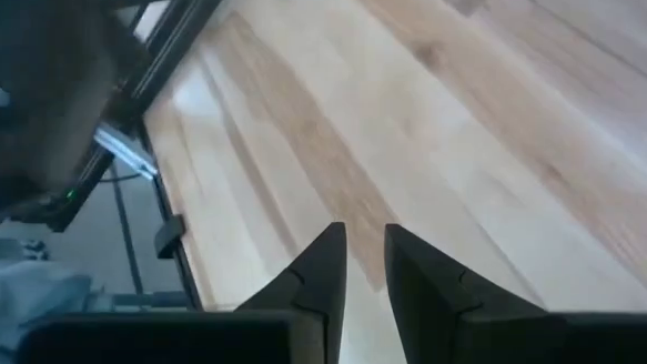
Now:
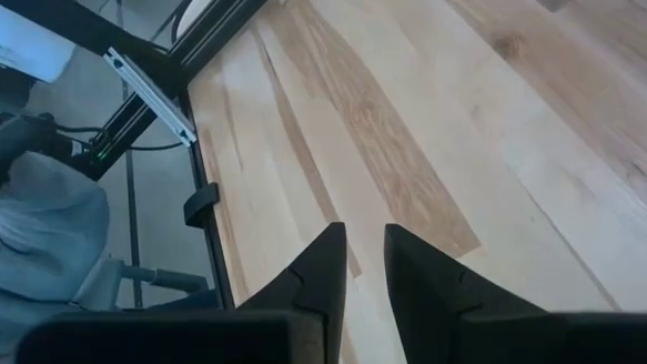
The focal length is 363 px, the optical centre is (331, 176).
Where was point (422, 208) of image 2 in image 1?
[367, 224]
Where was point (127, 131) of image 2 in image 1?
[89, 172]
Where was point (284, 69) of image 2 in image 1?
[229, 92]
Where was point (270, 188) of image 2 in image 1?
[229, 215]
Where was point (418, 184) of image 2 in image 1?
[362, 201]
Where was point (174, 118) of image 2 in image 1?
[132, 154]
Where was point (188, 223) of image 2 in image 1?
[159, 256]
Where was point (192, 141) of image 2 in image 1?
[154, 174]
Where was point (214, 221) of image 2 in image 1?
[184, 252]
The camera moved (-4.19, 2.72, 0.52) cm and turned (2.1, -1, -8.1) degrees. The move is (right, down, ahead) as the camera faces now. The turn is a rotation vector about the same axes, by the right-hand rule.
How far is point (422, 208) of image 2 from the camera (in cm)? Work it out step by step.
Match in image 1: (367, 224)
Lens distortion: small
With the camera's turn undone = (367, 224) rotated by (-2.1, 1, 8.1) degrees = (365, 243)
Shift in x = 365 - 422 = -57 px
Pixels from centre = 365 - 331 = 34 px
Depth = (focal length * move right - pixels from centre * move ahead) / shift = (363 * (-4.19) - 34 * 0.52) / (-57) = (-1520.97 - 17.68) / (-57) = -1538.65 / (-57) = 27.0 cm
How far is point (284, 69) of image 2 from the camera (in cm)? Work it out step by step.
Match in image 1: (229, 92)
Lens distortion: small
With the camera's turn undone = (229, 92) rotated by (-2.1, 1, 8.1) degrees = (248, 93)
Shift in x = 248 - 284 = -36 px
Pixels from centre = 248 - 331 = -83 px
Depth = (focal length * move right - pixels from centre * move ahead) / shift = (363 * (-4.19) - (-83) * 0.52) / (-36) = (-1520.97 - (-43.16)) / (-36) = -1477.81 / (-36) = 41.1 cm
